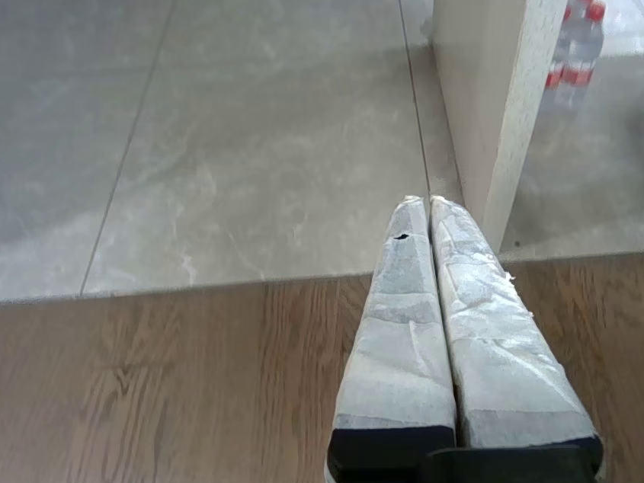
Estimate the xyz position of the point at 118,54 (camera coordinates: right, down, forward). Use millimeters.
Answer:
(-493, -460, 1281)

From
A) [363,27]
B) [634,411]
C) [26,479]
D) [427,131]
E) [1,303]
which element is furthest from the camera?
[363,27]

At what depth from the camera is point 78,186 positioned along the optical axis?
3.388ft

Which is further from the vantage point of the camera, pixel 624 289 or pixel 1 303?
pixel 1 303

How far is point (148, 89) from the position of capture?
1.186 metres

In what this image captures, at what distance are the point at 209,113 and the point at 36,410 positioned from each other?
0.647 metres

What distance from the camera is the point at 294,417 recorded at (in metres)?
0.716

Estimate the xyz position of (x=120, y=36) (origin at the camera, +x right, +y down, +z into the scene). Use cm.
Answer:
(-50.7, -52.4, 133.0)

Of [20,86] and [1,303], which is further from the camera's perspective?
[20,86]

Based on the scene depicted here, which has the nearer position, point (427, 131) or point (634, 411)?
point (634, 411)

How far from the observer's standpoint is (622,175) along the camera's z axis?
0.871 meters

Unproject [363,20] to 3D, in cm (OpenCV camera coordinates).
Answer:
(10.8, -56.4, 125.5)

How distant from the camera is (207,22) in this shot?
1326mm

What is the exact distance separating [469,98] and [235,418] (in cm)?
59.5

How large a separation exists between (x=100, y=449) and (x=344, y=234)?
1.587 ft

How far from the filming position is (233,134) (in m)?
1.064

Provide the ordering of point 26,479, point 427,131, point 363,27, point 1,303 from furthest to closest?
point 363,27 → point 427,131 → point 1,303 → point 26,479

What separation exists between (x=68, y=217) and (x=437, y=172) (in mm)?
699

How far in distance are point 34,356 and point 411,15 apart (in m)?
1.091

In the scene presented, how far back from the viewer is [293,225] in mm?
909

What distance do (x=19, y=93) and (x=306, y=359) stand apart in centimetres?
97.3

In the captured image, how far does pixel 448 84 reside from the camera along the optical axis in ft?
3.158

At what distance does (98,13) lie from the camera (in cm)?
140.6
